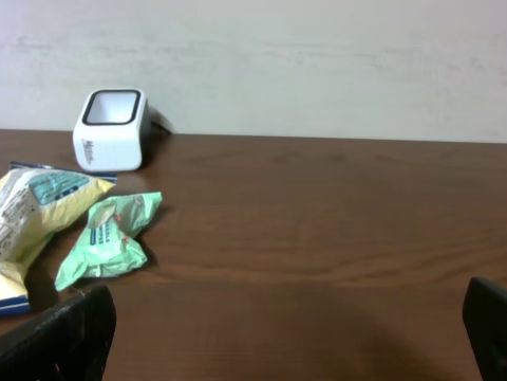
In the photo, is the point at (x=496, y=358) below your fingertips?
yes
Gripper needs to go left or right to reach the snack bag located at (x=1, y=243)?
left
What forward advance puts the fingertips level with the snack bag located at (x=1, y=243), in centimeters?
16.2
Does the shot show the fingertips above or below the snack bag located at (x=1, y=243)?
below
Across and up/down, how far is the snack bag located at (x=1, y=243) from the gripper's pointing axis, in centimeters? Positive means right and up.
-23.3, -8.6
